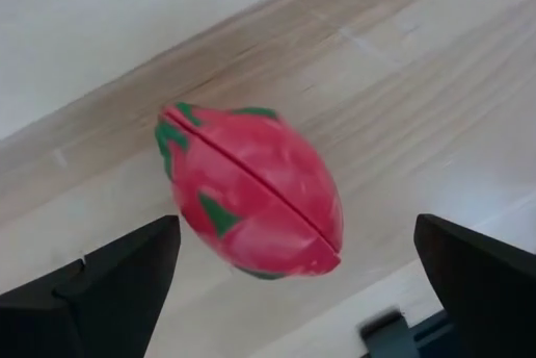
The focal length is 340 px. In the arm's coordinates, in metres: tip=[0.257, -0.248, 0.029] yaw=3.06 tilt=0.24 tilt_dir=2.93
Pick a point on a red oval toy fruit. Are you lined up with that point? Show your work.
Red oval toy fruit: pixel (253, 187)
Spot straight below the gripper: (274, 190)
Error right in the picture ≈ -0.017 m
Error up in the picture ≈ 0.022 m
Picture right, in the arm's axes = (cos(yaw), sin(yaw)) = (cos(3.06), sin(3.06)) = (-0.997, 0.082)
Picture up, in the arm's axes = (-sin(yaw), cos(yaw)) = (-0.082, -0.997)
Move = error right * picture right + error up * picture up = -0.017 * (-0.997, 0.082) + 0.022 * (-0.082, -0.997) = (0.015, -0.023) m
Goal = tip + move = (0.257, -0.248) + (0.015, -0.023) = (0.272, -0.271) m
Length of the move = sqrt(0.015^2 + (-0.023)^2) = 0.027 m
Lined up (within 0.02 m)? 0.027 >= 0.02, so no
